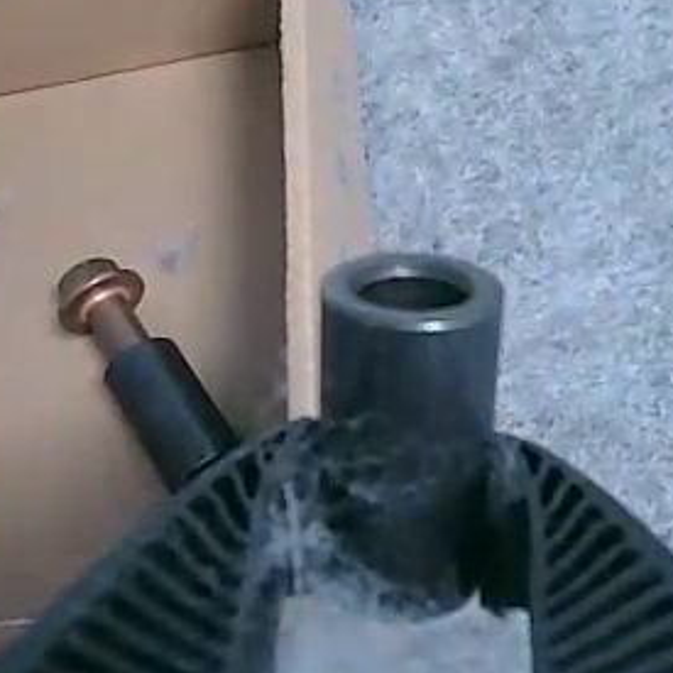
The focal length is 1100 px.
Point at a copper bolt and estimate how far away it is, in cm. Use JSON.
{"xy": [96, 292], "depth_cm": 25.8}
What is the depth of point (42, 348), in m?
0.27
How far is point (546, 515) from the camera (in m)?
0.11
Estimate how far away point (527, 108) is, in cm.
27.5
